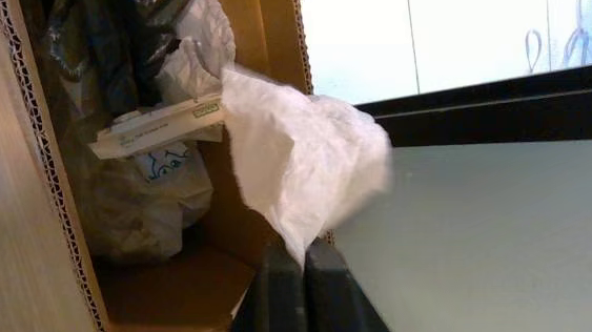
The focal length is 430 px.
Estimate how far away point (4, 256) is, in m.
0.55
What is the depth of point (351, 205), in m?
0.11
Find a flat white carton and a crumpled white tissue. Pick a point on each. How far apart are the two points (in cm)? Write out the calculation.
Flat white carton: at (150, 123), depth ≈ 35.3 cm
Crumpled white tissue: at (304, 159), depth ≈ 10.0 cm
Gap in the image plane ≈ 11.1 cm
Depth gap = 35.3 - 10.0 = 25.3 cm
Total distance = sqrt(gap in the image plane^2 + depth gap^2) = sqrt(11.1^2 + 25.3^2) = 27.6 cm
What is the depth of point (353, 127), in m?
0.11
